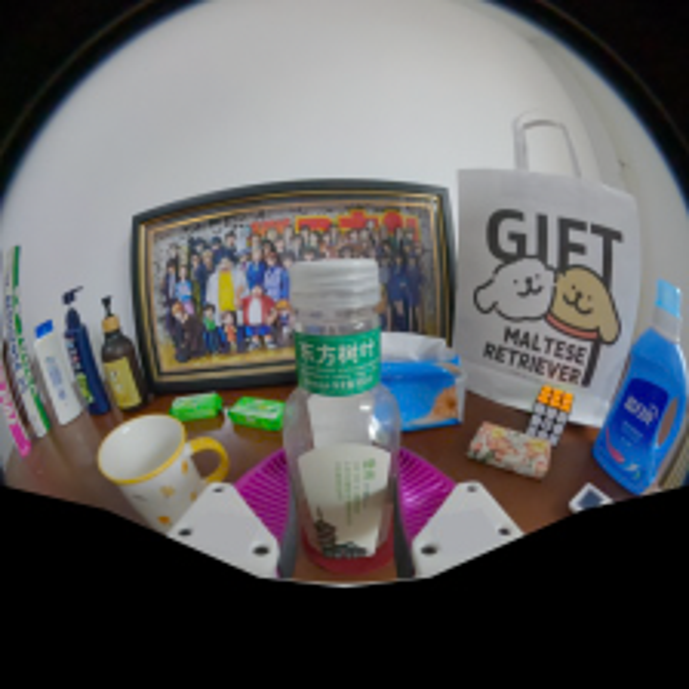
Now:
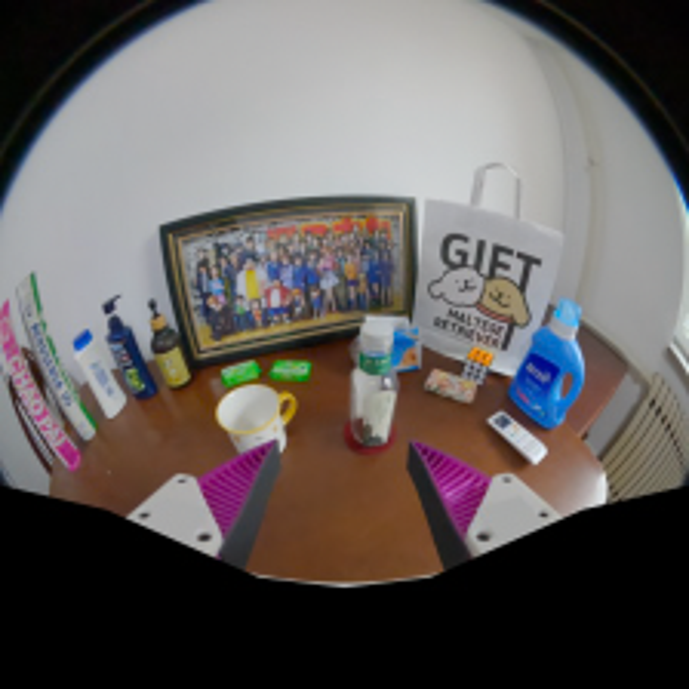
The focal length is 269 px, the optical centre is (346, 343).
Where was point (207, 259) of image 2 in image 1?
[178, 258]
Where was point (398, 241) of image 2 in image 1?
[429, 246]
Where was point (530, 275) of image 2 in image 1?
[612, 258]
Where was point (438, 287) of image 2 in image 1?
[488, 294]
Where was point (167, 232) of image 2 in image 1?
[139, 223]
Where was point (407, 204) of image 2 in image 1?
[438, 197]
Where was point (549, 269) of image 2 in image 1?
[632, 245]
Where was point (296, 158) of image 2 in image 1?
[297, 145]
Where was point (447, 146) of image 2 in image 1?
[479, 141]
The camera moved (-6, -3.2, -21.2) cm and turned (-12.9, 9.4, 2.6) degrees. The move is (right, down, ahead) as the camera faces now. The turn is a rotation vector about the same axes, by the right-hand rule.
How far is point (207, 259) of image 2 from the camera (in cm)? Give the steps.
In image 1: (178, 258)
Lens distortion: too large to triangulate
Estimated depth ≈ 50.8 cm
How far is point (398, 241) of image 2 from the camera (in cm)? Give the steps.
In image 1: (429, 246)
Lens distortion: too large to triangulate
Estimated depth ≈ 64.0 cm
